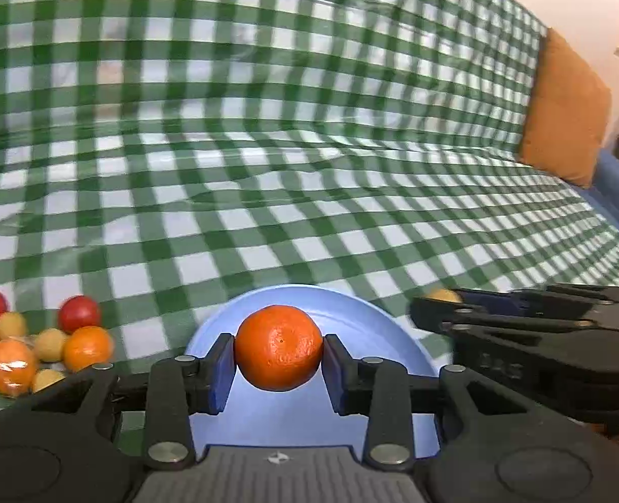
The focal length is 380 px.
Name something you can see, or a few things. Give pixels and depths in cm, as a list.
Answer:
- checked cloth [292, 167]: 49.7 cm
- orange cushion [566, 111]: 90.3 cm
- light blue plate [373, 334]: 32.2 cm
- orange mandarin [279, 347]: 13.1 cm

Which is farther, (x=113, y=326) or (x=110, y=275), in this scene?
(x=110, y=275)

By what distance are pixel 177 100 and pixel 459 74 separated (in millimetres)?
585

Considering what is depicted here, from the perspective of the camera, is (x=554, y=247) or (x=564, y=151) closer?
(x=554, y=247)

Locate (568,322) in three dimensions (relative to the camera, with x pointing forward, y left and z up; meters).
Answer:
(0.136, -0.115, -0.031)

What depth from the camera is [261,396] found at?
25.4cm

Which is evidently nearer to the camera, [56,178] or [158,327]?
[158,327]

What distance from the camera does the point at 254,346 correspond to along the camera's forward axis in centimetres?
13.2

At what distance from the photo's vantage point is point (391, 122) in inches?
26.74

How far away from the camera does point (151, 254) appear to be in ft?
1.059

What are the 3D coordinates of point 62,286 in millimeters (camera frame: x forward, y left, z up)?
(266, 206, -29)

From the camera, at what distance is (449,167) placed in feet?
2.267

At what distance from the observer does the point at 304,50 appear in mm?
523

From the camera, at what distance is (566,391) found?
0.102 m

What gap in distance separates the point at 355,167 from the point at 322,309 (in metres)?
0.291

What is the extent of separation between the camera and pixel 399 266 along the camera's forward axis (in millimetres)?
427

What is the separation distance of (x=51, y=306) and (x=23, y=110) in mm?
288

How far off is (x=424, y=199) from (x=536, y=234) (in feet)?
0.889
